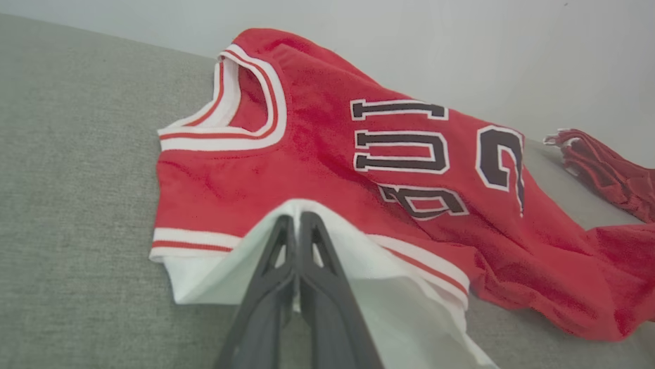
### Say the depth of the garment located at (335, 151).
approximately 239 millimeters

### camera to the spot at pixel (307, 114) distance pls
approximately 251 millimeters

### Please identify which of the spot at pixel (629, 46) and the spot at pixel (37, 136) is nearest the camera.
the spot at pixel (37, 136)

### In this picture, how far from the camera is the spot at pixel (335, 186)?
approximately 228 millimeters

### Determine whether the spot at pixel (405, 15) is located at a distance greater than 1000 millimeters from the camera. Answer yes or no.
no

### how far the spot at pixel (629, 46) from the spot at pixel (37, 136)
approximately 1003 millimeters

### distance camera the spot at pixel (9, 270)
approximately 119 millimeters

